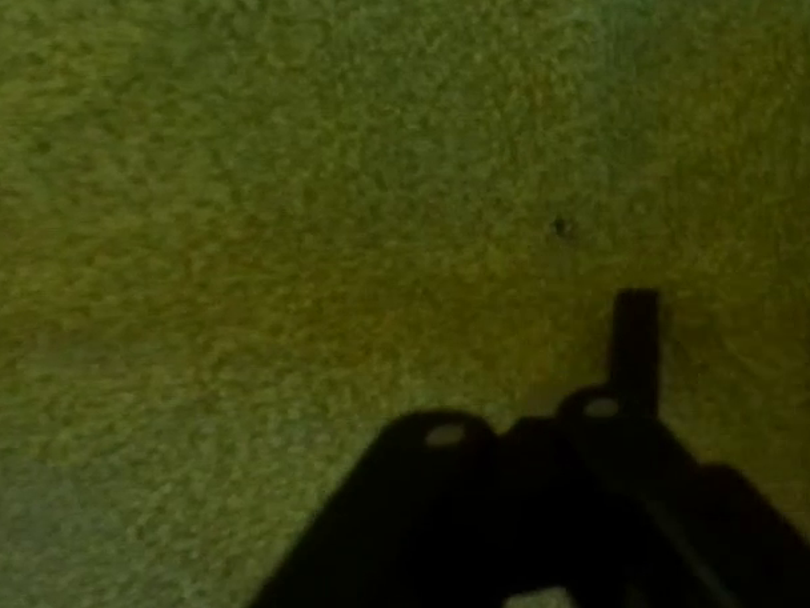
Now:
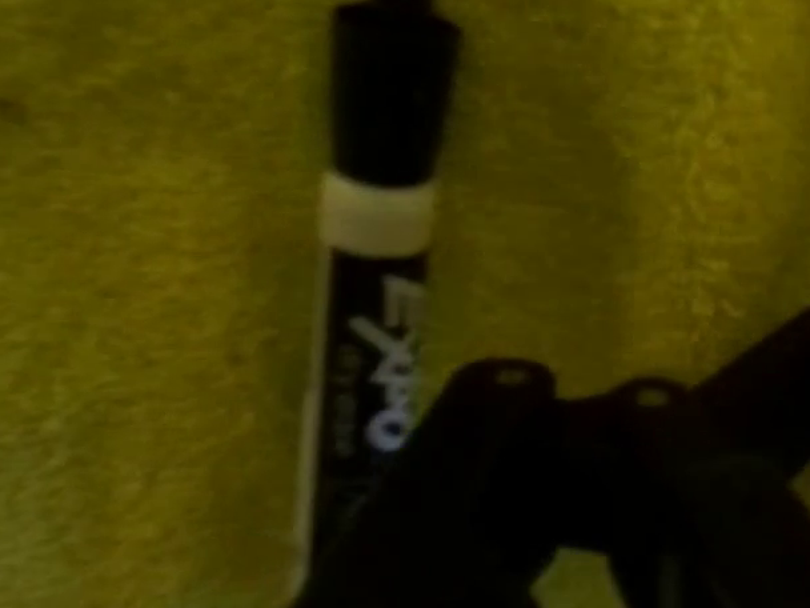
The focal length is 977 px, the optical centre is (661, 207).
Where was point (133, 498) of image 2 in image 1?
out of view
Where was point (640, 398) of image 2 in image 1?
on the gripper
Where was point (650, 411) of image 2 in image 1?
on the gripper
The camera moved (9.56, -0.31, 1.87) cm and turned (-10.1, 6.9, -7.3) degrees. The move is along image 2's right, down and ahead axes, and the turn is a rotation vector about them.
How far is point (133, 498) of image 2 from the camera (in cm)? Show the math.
Match in image 1: out of view, so can't triangulate
Depth by eye ≈ 16.0 cm
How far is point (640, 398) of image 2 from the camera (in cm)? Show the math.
Match in image 1: it moves with the camera, so can't triangulate
Depth by eye ≈ 12.4 cm
